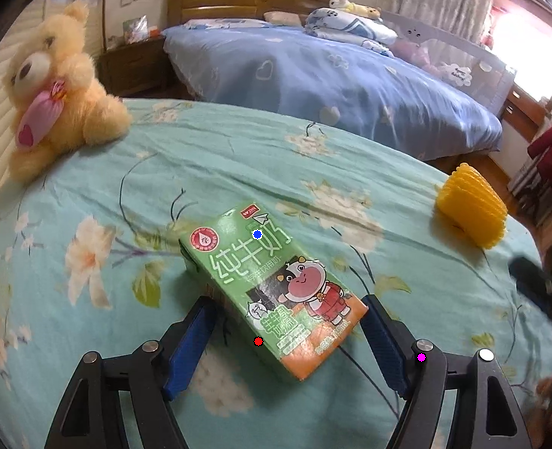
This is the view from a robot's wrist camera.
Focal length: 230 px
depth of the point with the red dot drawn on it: 4 inches
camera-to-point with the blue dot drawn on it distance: 5 inches
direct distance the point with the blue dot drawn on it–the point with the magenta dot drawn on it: 4 inches
